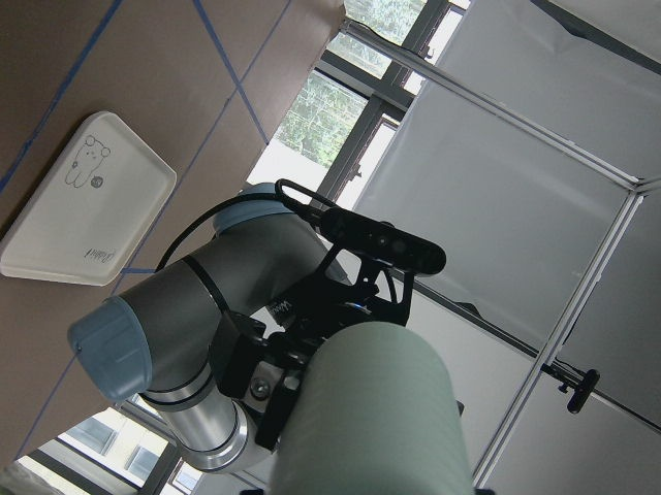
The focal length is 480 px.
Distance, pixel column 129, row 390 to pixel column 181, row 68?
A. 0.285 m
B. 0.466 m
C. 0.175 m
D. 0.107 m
B.
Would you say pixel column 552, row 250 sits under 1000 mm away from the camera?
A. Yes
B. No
B.
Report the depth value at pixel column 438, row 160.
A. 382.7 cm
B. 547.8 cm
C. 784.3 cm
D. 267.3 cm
D.
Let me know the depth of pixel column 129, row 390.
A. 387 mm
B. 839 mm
A.
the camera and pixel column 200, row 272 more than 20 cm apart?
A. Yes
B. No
A.
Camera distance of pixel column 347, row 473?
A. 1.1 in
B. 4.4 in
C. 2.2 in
B.
